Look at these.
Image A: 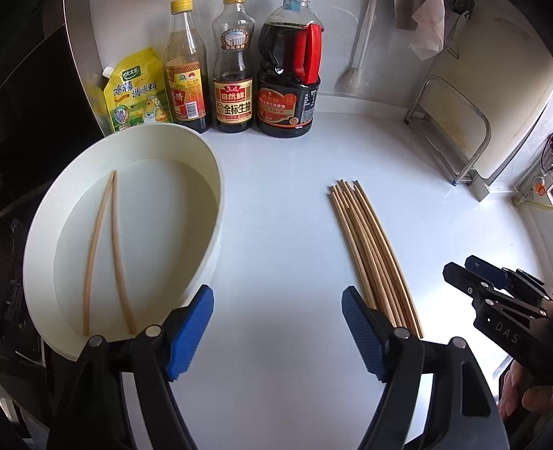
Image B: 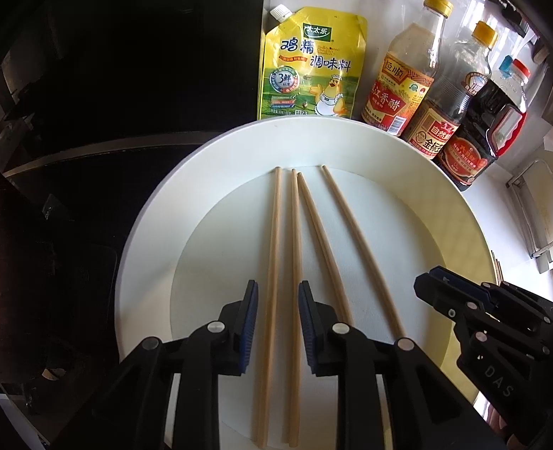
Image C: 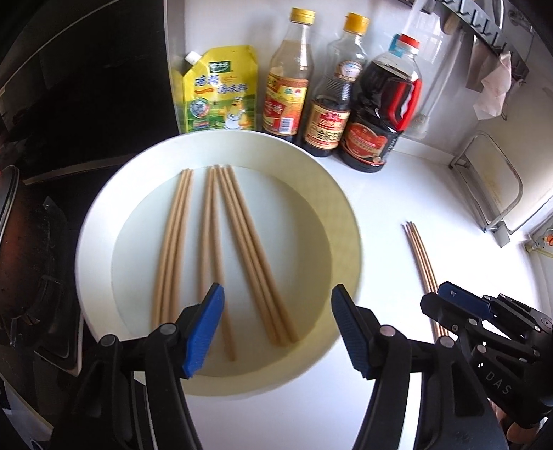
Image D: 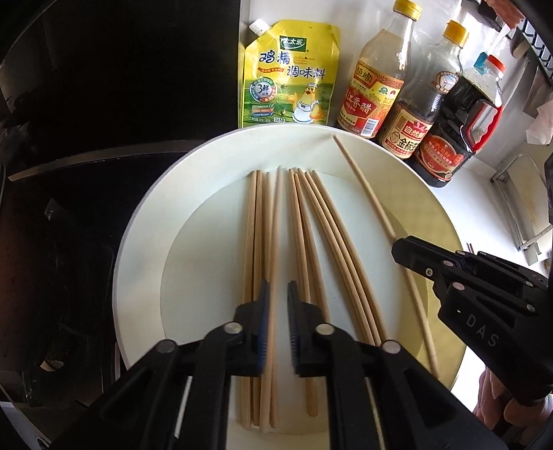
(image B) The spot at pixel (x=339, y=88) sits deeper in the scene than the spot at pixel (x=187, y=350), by 16.7 cm.
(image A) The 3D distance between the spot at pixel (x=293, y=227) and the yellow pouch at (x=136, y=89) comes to 36.5 cm.
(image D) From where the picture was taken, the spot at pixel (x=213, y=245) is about 18.5 cm away.
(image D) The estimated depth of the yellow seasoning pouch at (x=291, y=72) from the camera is 23.9 cm.
